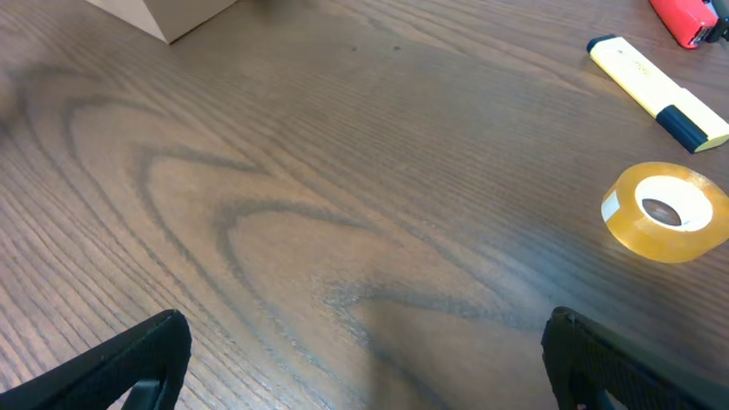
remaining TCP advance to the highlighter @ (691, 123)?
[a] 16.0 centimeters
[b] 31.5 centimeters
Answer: a
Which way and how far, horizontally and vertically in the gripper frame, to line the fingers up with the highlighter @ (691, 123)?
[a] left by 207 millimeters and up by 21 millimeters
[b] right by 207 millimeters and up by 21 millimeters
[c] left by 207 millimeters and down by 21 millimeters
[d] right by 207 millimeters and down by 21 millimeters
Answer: b
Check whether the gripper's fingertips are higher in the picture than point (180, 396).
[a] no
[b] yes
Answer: b
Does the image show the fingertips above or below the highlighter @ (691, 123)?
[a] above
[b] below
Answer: b
